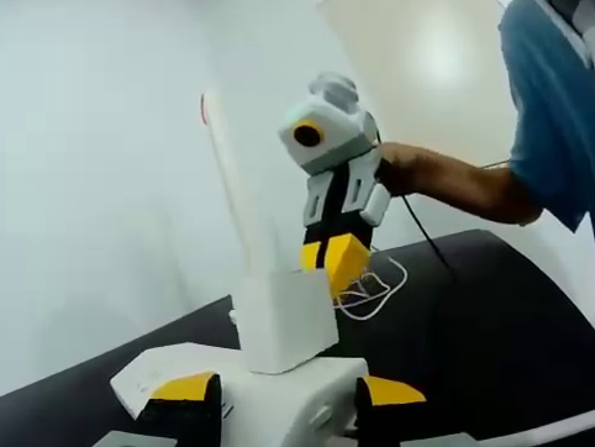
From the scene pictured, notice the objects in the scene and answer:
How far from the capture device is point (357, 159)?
0.731ft

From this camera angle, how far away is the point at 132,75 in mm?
624

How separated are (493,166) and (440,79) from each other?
0.284 meters

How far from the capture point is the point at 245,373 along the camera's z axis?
0.389 feet

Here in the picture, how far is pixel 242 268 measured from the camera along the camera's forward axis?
0.822 metres

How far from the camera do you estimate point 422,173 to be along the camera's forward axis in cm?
26.0

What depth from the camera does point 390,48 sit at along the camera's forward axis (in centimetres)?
64.0

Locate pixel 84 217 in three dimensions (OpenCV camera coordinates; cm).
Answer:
(-46.8, -3.0, 43.6)

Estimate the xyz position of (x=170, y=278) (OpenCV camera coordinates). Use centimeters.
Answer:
(-32.0, 13.2, 59.4)

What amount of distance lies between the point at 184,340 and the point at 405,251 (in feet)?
1.648

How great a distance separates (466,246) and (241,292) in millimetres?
458

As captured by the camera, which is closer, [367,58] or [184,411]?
[184,411]

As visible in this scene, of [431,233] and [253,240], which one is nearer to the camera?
[253,240]

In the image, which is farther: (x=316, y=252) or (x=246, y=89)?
(x=246, y=89)

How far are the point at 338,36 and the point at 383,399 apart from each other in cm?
95.5

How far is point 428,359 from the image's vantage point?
143 millimetres

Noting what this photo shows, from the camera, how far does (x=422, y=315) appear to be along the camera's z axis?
21.7 cm
